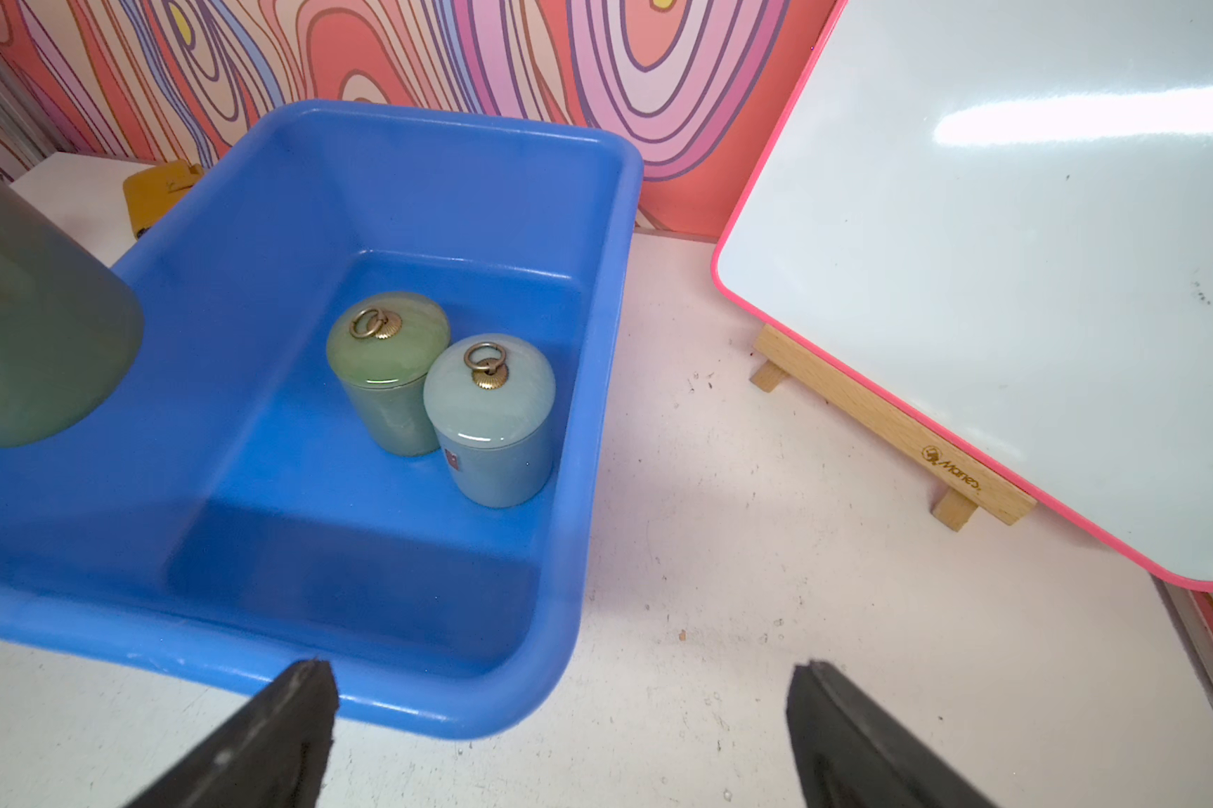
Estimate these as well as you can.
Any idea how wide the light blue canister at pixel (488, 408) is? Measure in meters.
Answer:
0.073 meters.
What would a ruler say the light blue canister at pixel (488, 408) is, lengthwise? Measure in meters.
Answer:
0.112 meters.
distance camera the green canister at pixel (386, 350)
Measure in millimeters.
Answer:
296 millimeters.
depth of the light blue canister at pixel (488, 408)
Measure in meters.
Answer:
0.275 meters.
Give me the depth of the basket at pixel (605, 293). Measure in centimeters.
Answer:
28.5 centimeters.
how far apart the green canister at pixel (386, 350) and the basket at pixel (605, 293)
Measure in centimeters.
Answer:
14.0 centimeters.
